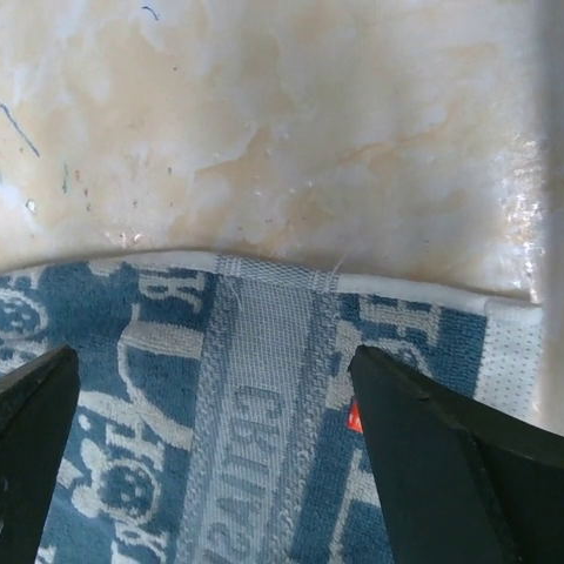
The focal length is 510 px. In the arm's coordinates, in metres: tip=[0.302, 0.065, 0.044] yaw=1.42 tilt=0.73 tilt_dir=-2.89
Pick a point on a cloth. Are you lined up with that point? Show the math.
Cloth: pixel (215, 469)
Where the gripper would land if lowered vertically: (248, 328)
Offset right in the image ≈ -0.011 m
Offset up in the image ≈ -0.055 m
Image right, in the arm's axes = (cos(yaw), sin(yaw)) = (cos(1.42), sin(1.42)) = (0.150, 0.989)
Image up, in the arm's axes = (-sin(yaw), cos(yaw)) = (-0.989, 0.150)
Move = offset right × image right + offset up × image up = -0.011 × (0.150, 0.989) + (-0.055) × (-0.989, 0.150) = (0.053, -0.019) m
Target = tip + move = (0.302, 0.065) + (0.053, -0.019) = (0.355, 0.046) m
Distance to move = √(0.053² + (-0.019)²) = 0.056 m
Lined up (within 0.02 m)? 0.056 ≥ 0.02, so no
